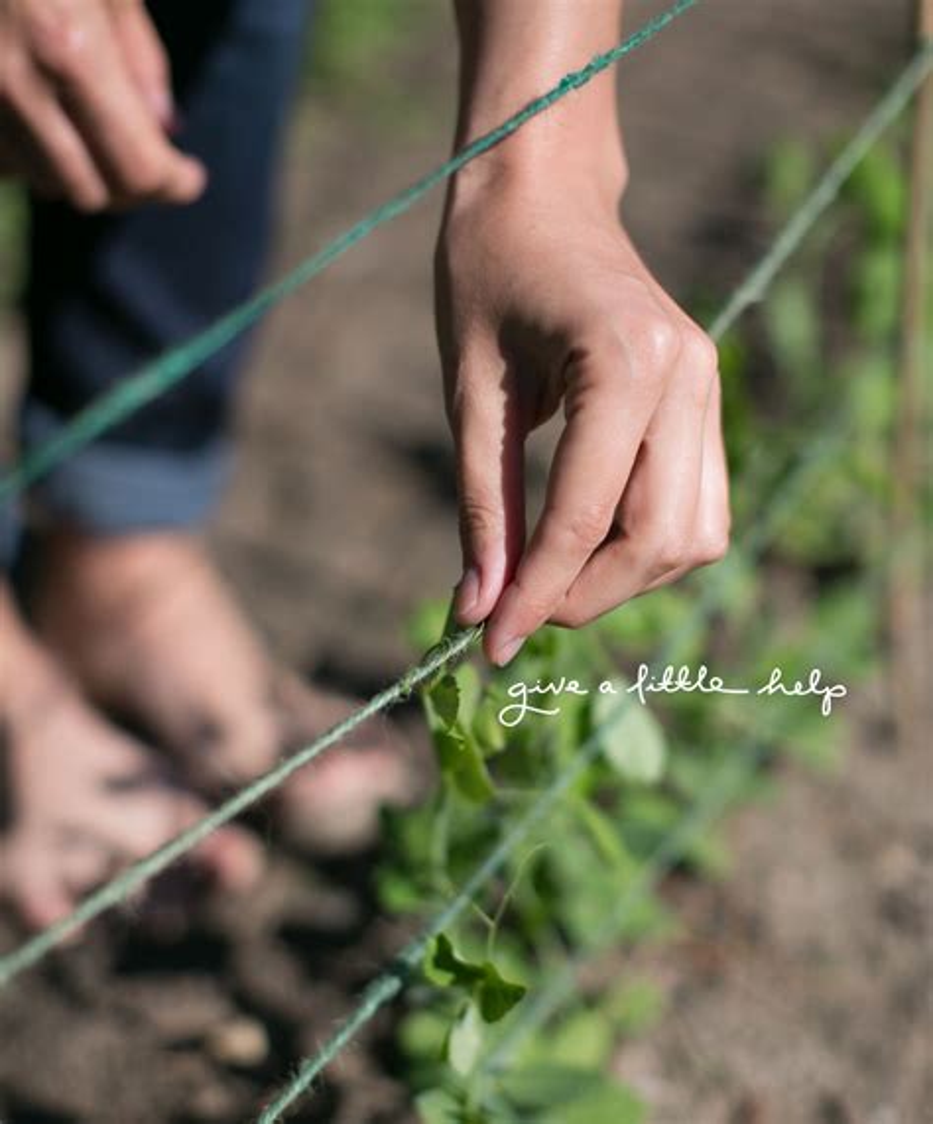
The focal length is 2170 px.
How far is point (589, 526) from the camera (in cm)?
77.6
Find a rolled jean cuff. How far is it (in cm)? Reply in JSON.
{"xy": [124, 481], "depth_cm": 129.8}
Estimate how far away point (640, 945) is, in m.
1.240
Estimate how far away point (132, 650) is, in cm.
132.8
